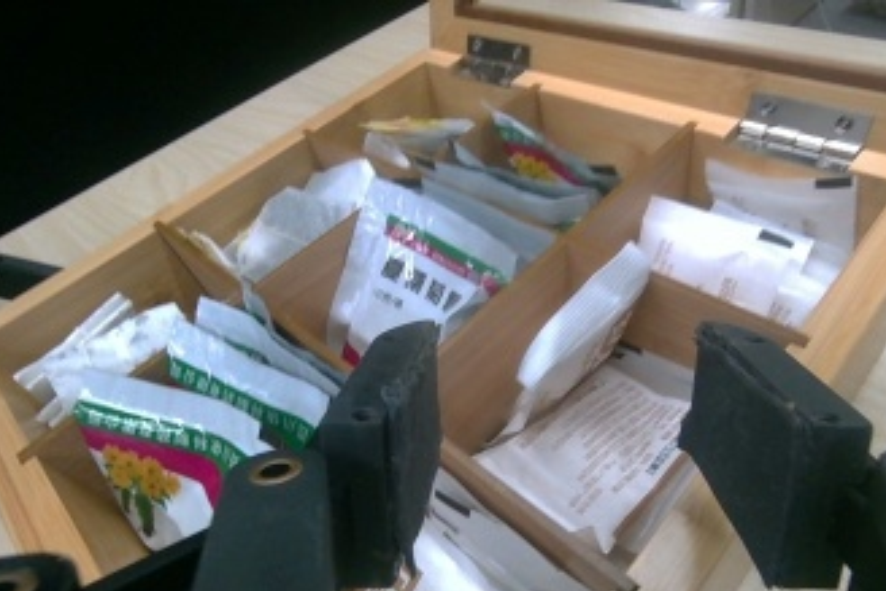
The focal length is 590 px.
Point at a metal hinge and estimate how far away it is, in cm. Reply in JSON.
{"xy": [809, 133], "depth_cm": 18.5}
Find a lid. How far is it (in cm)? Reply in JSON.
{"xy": [655, 47], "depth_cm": 21.2}
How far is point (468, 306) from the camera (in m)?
0.164
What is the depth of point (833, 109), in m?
0.179
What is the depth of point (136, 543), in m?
0.155
